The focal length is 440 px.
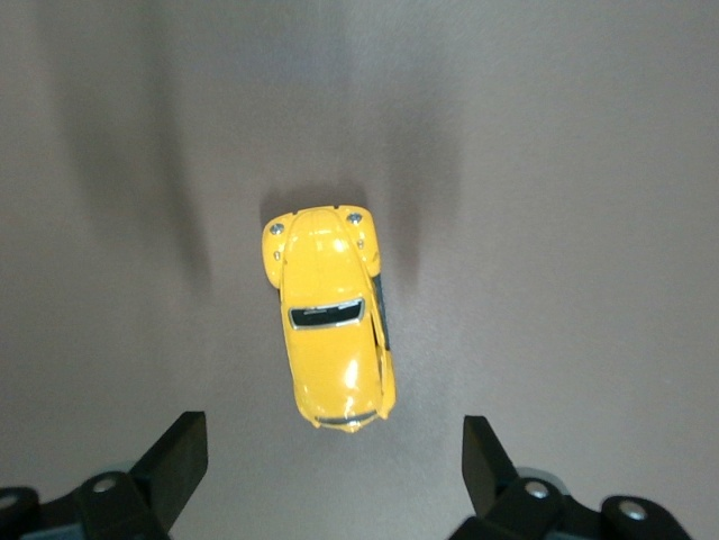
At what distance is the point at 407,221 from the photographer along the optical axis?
0.643 ft

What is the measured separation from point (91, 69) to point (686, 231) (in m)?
0.269

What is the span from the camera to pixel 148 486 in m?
0.114

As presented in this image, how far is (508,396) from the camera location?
228mm

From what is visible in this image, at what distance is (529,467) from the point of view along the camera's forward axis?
0.243 meters

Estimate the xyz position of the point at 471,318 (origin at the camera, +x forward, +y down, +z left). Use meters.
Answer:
(0.213, 0.021, -0.053)

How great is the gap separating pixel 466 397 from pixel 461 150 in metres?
0.125

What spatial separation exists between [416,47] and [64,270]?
183 mm

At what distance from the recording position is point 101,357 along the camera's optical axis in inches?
8.34

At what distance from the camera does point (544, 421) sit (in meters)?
0.234

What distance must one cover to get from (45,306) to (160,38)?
0.132 metres

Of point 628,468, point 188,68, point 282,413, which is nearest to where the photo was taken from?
point 188,68

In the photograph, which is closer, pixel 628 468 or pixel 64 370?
pixel 64 370

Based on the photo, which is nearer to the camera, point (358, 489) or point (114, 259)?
point (114, 259)

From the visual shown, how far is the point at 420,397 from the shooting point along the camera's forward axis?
22.6 centimetres

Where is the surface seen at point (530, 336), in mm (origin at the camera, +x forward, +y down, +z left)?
(217, 31, -84)

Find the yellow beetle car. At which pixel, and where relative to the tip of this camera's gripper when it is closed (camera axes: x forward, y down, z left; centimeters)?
[330,315], offset (0.8, -4.6, 0.2)

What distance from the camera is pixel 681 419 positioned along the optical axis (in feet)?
0.778
